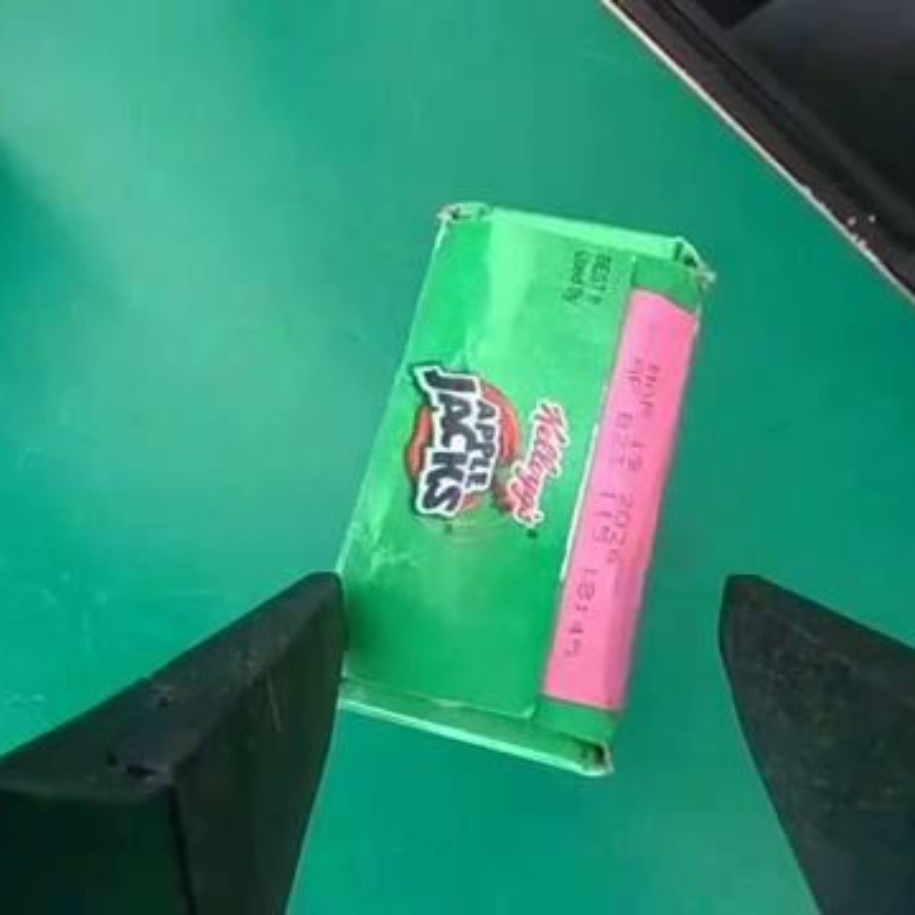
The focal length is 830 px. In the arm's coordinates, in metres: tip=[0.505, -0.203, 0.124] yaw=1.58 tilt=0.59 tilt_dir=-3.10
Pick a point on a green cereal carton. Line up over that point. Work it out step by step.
Green cereal carton: pixel (529, 491)
Where the gripper would land: (535, 608)
Gap right in the picture ≈ -0.001 m
Gap up in the picture ≈ 0.015 m
Picture right, in the arm's axes = (cos(yaw), sin(yaw)) = (cos(1.58), sin(1.58)) = (-0.009, 1.000)
Picture up, in the arm's axes = (-sin(yaw), cos(yaw)) = (-1.000, -0.009)
Move = gap right × picture right + gap up × picture up = -0.001 × (-0.009, 1.000) + 0.015 × (-1.000, -0.009) = (-0.015, -0.001) m
New position = tip + move = (0.505, -0.203) + (-0.015, -0.001) = (0.490, -0.204) m
Length of the move = √((-0.015)² + (-0.001)²) = 0.015 m
Lined up already (within 0.02 m)? 0.015 < 0.02, so yes
